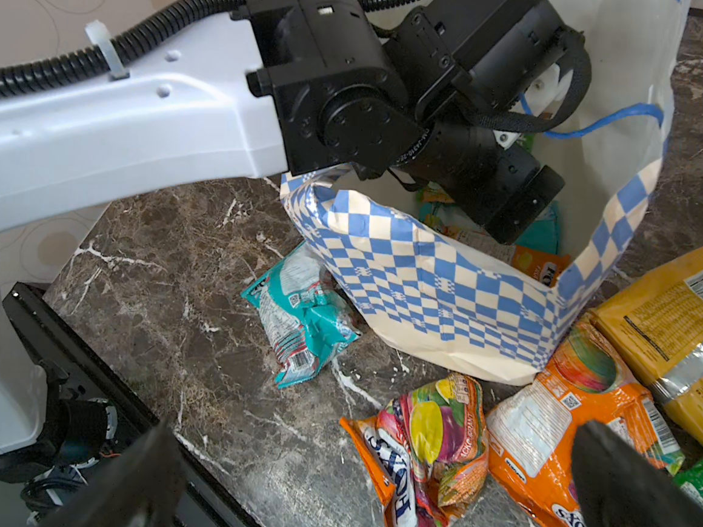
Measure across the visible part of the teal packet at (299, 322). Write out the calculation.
Physical size ~ 11.7 cm
Opposite edges: (267, 270), (325, 364)
Size in the image = sqrt((325 - 267)**2 + (364 - 270)**2) = 110 px
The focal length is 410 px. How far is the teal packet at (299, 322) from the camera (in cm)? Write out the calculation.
Depth = focal length * physical size / size in the image = 410 * 11.7 / 110 = 43.6 cm
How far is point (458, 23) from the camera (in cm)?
20.5
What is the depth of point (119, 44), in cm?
17.1
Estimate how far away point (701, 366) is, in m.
0.333
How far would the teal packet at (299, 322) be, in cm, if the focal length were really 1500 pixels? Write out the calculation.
Depth = focal length * physical size / size in the image = 1500 * 11.7 / 110 = 159.5 cm
